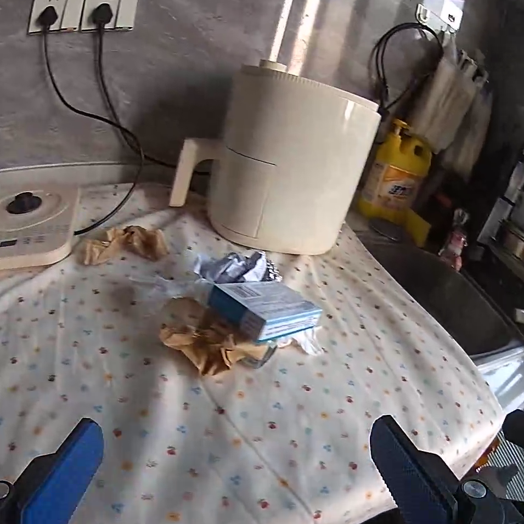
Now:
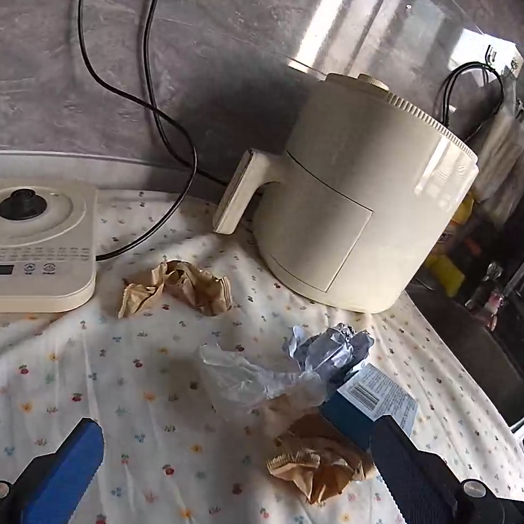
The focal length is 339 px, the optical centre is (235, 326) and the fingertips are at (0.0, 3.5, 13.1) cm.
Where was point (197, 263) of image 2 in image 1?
[151, 227]
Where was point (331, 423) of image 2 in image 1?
[216, 312]
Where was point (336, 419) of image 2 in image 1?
[217, 306]
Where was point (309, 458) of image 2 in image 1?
[187, 329]
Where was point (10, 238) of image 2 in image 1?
[15, 225]
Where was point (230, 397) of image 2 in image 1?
[144, 299]
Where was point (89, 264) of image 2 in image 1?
[67, 234]
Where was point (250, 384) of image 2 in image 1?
[159, 289]
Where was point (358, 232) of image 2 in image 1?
[267, 184]
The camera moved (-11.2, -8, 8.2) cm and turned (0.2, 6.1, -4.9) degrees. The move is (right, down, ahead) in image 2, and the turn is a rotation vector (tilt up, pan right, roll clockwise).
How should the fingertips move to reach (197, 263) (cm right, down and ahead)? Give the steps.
Same point in image 1: (151, 227)
Lens distortion: small
Without the rotation = (151, 227) rotated by (-0.2, -6.1, 4.9) degrees = (121, 217)
Shift in x = 121 - 197 = -76 px
Pixels from centre = 121 - 235 = -114 px
Depth = (focal length · move right - pixels from centre · move ahead) / shift = (339 · (-11.2) - (-114) · 8.2) / (-76) = (-3796.8 - (-934.8)) / (-76) = -2862 / (-76) = 37.7 cm
Right of the camera ≈ -4.3 cm
Down from the camera ≈ -7.2 cm
From the fingertips = (right, down, depth) - fingertips = (-4.3, -7.2, 37.7) - (0.0, 3.5, 13.1) = (-4.3, -10.7, 24.6) cm
Is that point where the fingertips would close? no
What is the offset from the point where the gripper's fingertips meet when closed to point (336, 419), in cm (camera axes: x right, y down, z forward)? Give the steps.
Same point in image 1: (217, 306)
Lens distortion: small
Without the rotation = (217, 306) rotated by (-0.2, -6.1, 4.9) degrees = (182, 304)
Shift in x = 182 - 336 = -154 px
Pixels from centre = 182 - 235 = -53 px
Depth = (focal length · move right - pixels from centre · move ahead) / shift = (339 · (-11.2) - (-53) · 8.2) / (-154) = (-3796.8 - (-434.6)) / (-154) = -3362.2 / (-154) = 21.8 cm
Right of the camera ≈ 6.9 cm
Down from the camera ≈ 6.4 cm
From the fingertips = (right, down, depth) - fingertips = (6.9, 6.4, 21.8) - (0.0, 3.5, 13.1) = (6.9, 2.9, 8.7) cm
Is that point where the fingertips would close? no
